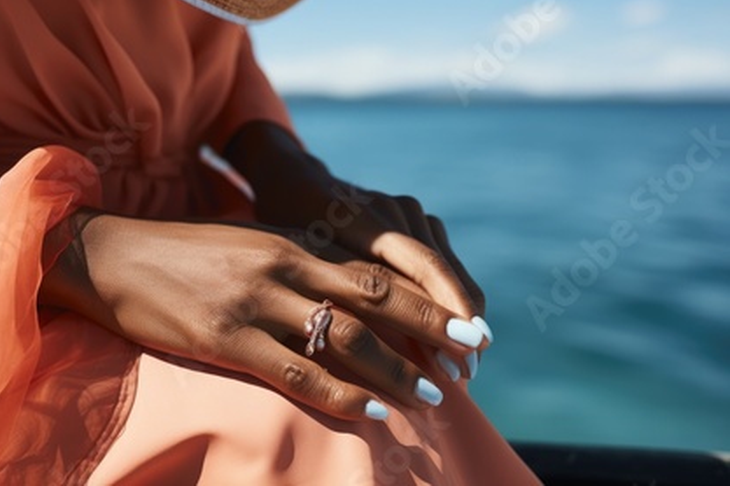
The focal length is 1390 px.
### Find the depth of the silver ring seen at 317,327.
About 54.5 centimetres.

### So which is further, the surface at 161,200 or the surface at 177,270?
Looks like the surface at 161,200.

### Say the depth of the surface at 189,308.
54.6 centimetres, roughly.

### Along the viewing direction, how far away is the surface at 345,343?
Depth: 54.4 centimetres.

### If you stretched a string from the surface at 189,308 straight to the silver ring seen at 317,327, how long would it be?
Somewhere around 5.1 centimetres.

